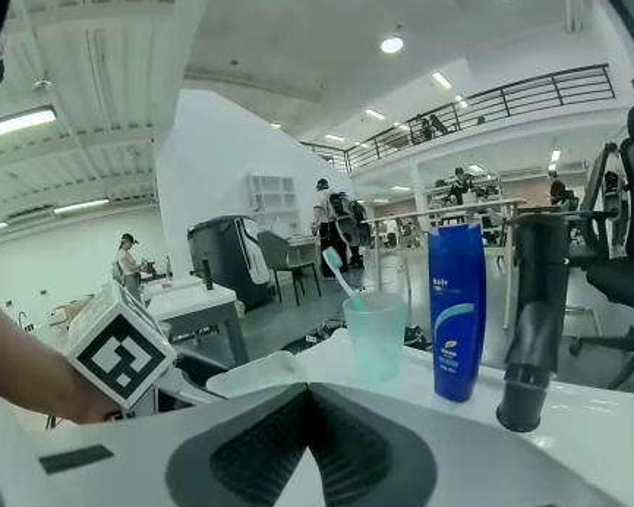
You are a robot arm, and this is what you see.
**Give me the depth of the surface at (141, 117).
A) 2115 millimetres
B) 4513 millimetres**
A

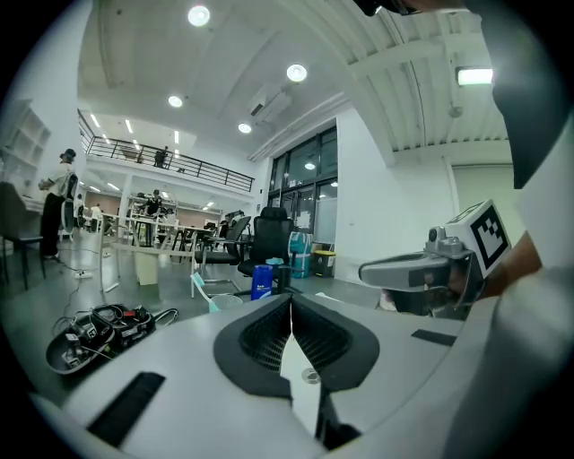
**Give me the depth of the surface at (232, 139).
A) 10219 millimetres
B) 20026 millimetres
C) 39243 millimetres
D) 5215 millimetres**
D

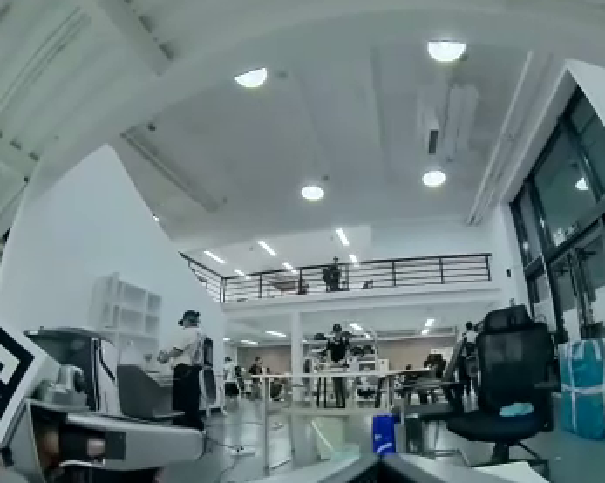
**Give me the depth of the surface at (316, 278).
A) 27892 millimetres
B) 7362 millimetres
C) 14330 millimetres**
B

